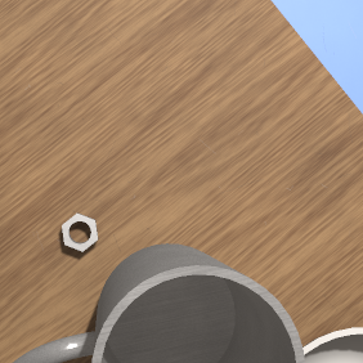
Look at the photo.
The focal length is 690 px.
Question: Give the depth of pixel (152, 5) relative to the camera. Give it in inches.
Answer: 13.4

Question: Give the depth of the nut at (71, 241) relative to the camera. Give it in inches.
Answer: 12.8

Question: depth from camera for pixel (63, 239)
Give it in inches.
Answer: 12.7

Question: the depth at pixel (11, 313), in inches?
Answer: 12.9

